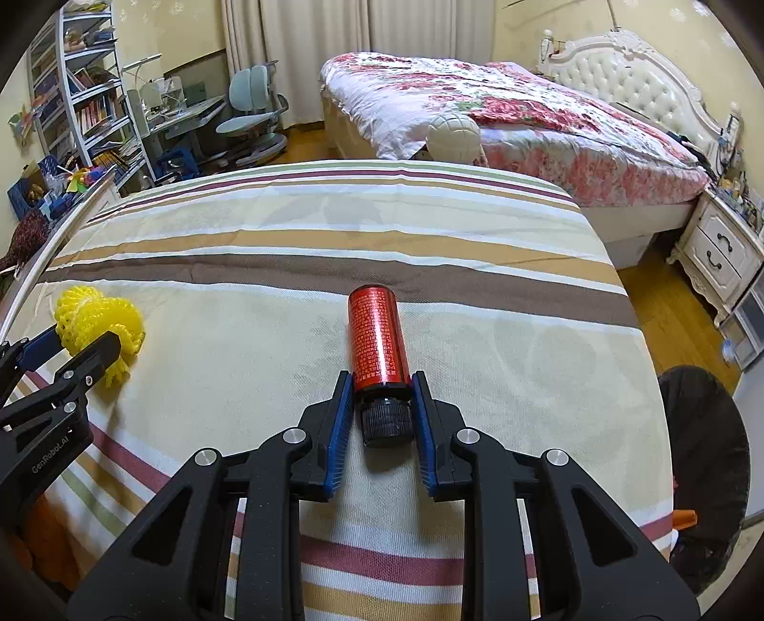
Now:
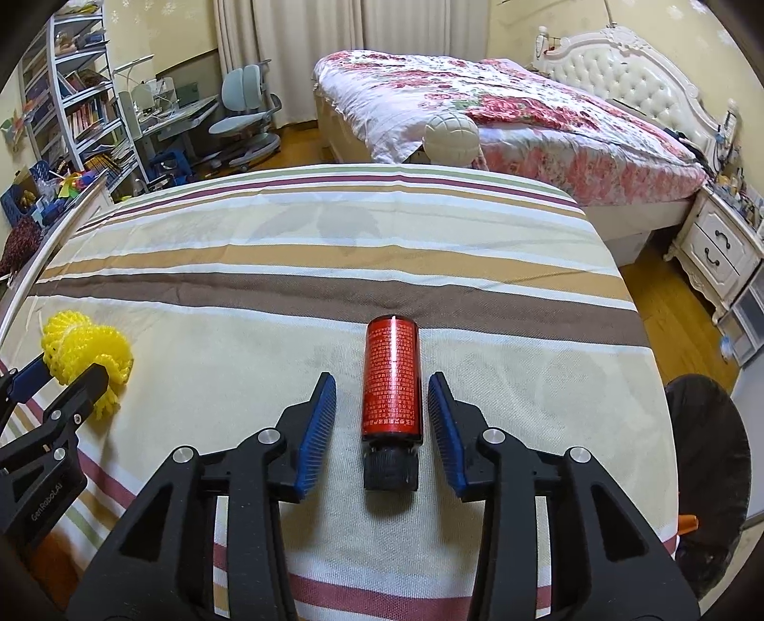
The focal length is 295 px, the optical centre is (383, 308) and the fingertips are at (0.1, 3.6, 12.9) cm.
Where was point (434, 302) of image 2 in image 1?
[430, 279]
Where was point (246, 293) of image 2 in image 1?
[257, 271]
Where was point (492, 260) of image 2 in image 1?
[487, 245]
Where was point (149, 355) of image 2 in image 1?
[160, 331]
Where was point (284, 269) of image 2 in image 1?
[293, 250]
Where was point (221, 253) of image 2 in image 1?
[233, 237]
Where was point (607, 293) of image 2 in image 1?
[598, 277]
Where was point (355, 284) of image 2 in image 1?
[359, 264]
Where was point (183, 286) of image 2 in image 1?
[196, 267]
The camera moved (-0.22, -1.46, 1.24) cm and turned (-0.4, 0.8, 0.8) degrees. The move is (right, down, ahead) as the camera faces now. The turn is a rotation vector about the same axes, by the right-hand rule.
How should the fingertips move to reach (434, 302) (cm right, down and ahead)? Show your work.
Match in image 1: (430, 279)
Lens distortion: small
Without the rotation = (430, 279) rotated by (0.4, -0.8, -0.8) degrees = (425, 276)
Shift in y = 276 - 302 = -26 px
Pixels from centre = 276 - 308 = -32 px
Depth = (focal length · move down - pixels from centre · move ahead) / shift = (295 · (-1.46) - (-32) · 1.24) / (-26) = (-430.7 - (-39.68)) / (-26) = -391.02 / (-26) = 15.0 cm
Right of the camera = (x - centre x) · depth / focal length = (434 - 383) · 15.0 / 295 = 2.6 cm
Down from the camera = (y - centre y) · depth / focal length = (302 - 308) · 15.0 / 295 = -0.3 cm
Offset = (right, down, depth) - fingertips = (2.6, -0.3, 15.0) - (0.1, 3.6, 12.9) = (2.5, -3.9, 2.1) cm
If I closed now, would that point be between the fingertips? no
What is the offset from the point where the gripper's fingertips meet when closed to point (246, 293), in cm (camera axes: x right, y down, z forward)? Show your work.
Match in image 1: (257, 271)
Lens distortion: small
Without the rotation = (257, 271) rotated by (0.4, -0.8, -0.8) degrees = (251, 270)
Shift in y = 270 - 293 = -23 px
Pixels from centre = 270 - 308 = -38 px
Depth = (focal length · move down - pixels from centre · move ahead) / shift = (295 · (-1.46) - (-38) · 1.24) / (-23) = (-430.7 - (-47.12)) / (-23) = -383.58 / (-23) = 16.7 cm
Right of the camera ≈ -8.4 cm
Down from the camera ≈ -1.0 cm
Offset = (right, down, depth) - fingertips = (-8.4, -1.0, 16.7) - (0.1, 3.6, 12.9) = (-8.5, -4.6, 3.8) cm
If I closed now, would that point be between the fingertips? no
